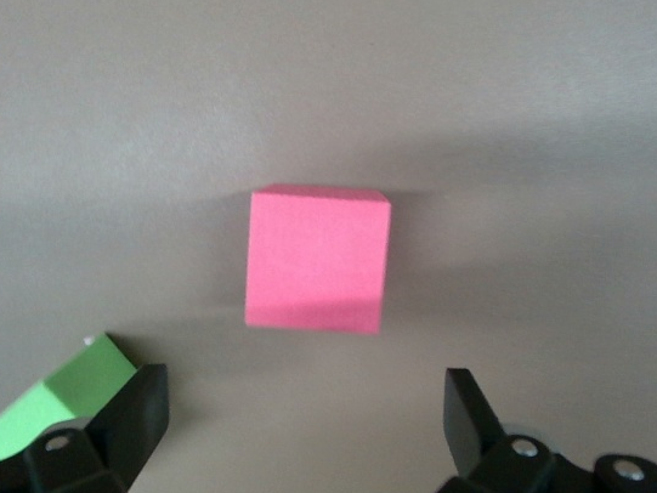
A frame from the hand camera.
Which way would a fan aimed from the green cube @ 56,404 at the red block @ 318,260 push the air, right or left as seen by the camera?
Answer:
right
Which way do you tap the red block @ 318,260, left or right in this view, to close the gap between it and the green cube @ 56,404?
Answer:
left
